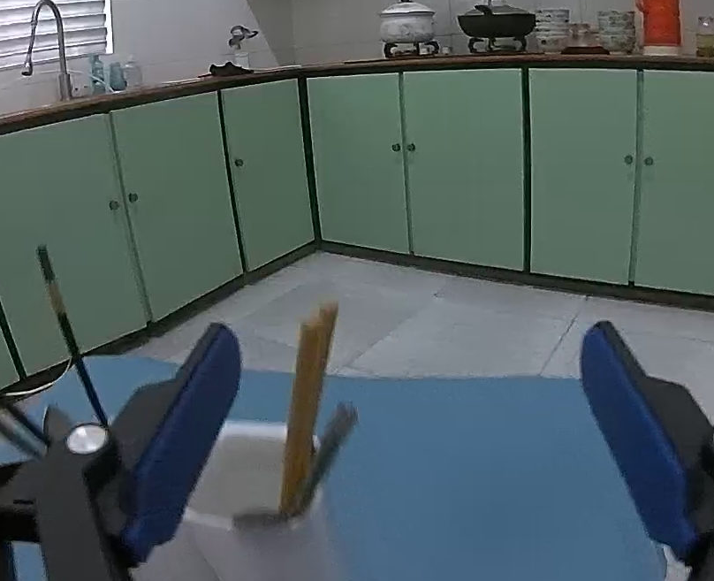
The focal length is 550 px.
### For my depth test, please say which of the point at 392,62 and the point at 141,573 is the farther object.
point at 392,62

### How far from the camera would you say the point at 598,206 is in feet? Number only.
5.0

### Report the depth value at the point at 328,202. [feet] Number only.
7.2

